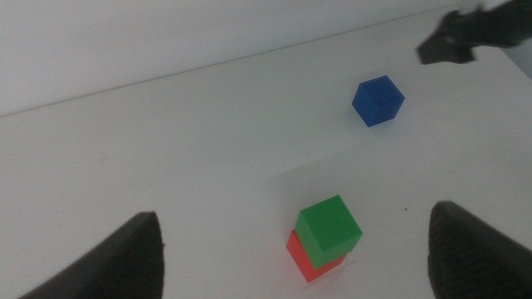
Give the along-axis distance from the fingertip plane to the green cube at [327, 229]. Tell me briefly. To be level with the green cube at [327, 229], the gripper must still advance 28.9 centimeters.
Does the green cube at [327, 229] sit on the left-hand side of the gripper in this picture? No
